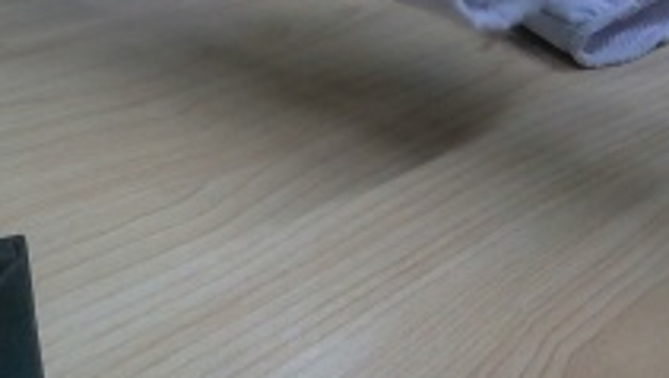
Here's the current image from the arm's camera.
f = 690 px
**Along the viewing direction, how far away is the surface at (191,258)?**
197mm

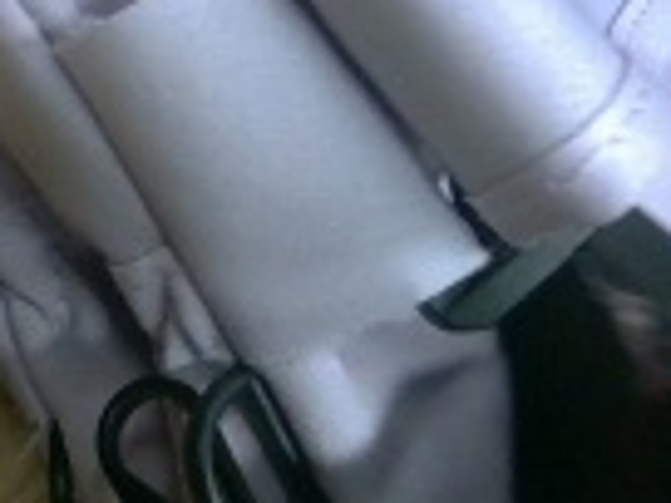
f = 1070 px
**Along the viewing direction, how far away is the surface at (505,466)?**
91mm

